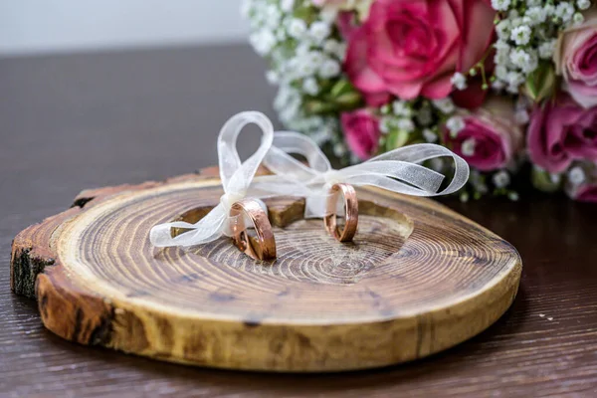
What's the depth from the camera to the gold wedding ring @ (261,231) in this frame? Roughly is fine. About 37 cm
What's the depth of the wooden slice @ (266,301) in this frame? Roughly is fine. About 34 cm
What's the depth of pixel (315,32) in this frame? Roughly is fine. About 51 cm
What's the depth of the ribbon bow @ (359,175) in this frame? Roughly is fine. About 42 cm
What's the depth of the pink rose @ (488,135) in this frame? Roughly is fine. About 48 cm
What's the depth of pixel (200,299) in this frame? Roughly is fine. About 34 cm
